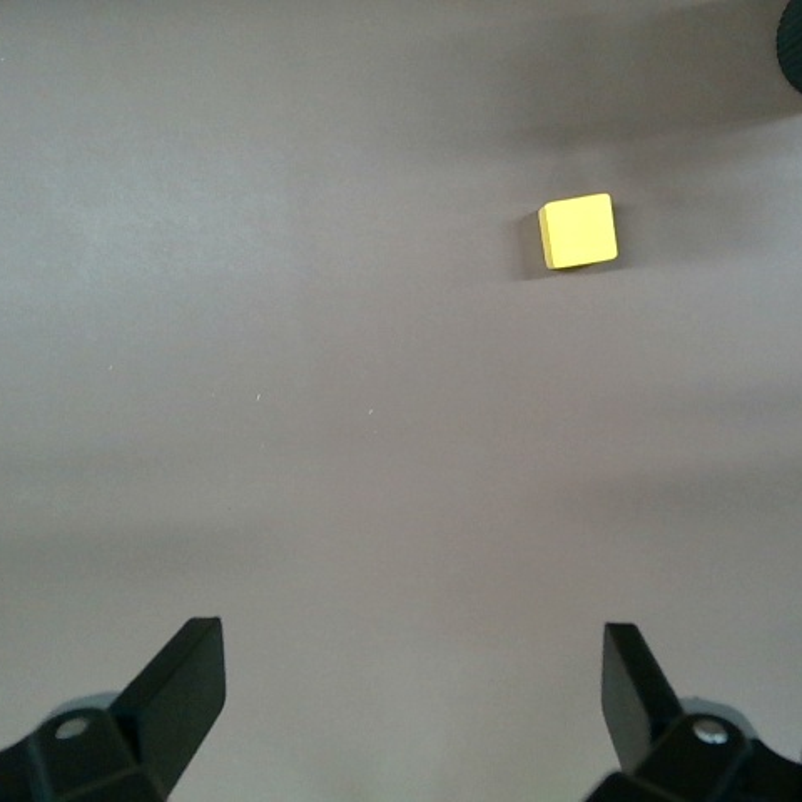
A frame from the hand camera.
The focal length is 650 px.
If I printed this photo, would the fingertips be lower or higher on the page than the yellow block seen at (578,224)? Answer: lower
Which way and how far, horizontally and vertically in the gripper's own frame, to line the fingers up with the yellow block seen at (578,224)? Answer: 10.3 cm right; 15.6 cm up
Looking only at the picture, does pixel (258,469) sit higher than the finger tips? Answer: yes
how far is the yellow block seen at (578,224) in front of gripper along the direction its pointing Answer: 34.6 cm
